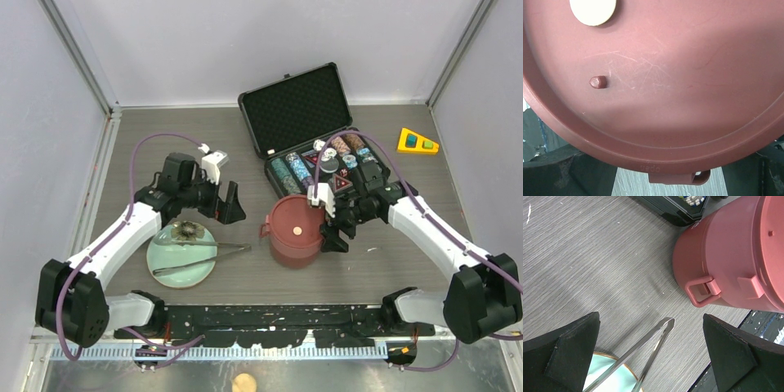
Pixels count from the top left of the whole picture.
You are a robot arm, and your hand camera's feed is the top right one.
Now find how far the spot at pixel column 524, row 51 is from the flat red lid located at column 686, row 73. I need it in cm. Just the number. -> 7.4
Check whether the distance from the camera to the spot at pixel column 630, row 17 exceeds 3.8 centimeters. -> Yes
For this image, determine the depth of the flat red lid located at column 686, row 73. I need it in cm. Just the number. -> 8.0
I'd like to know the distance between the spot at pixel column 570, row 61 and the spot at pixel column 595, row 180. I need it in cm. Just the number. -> 6.0
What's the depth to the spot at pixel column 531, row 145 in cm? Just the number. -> 30.0
